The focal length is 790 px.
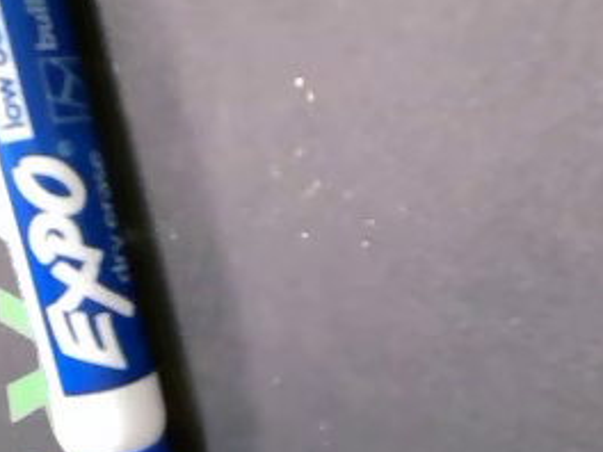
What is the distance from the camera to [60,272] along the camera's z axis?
4.66 inches

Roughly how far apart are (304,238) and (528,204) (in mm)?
32

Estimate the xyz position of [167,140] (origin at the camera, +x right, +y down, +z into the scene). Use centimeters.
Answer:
(-1.9, -1.2, 11.9)

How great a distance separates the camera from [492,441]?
90 millimetres

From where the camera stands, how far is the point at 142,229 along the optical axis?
128 millimetres

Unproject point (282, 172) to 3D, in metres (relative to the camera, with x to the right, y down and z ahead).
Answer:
(-0.002, -0.007, 0.104)

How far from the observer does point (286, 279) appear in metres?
0.108

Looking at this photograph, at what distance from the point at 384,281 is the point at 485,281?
14 millimetres

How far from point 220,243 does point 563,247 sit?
53 mm

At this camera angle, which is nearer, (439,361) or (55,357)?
(439,361)

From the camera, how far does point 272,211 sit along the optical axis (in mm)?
107

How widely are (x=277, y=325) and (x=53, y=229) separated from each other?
1.41 inches

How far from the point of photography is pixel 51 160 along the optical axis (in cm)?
11.7

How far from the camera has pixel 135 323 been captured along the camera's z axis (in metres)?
0.125

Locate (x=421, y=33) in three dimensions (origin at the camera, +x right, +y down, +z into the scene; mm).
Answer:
(13, -20, 86)

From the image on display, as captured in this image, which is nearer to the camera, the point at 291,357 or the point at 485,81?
the point at 485,81

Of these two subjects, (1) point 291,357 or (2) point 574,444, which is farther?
(1) point 291,357

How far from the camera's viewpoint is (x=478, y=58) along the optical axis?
0.270 feet

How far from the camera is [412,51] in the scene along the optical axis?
8.8 centimetres

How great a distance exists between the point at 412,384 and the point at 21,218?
62mm

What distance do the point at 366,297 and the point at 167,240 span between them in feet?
0.128
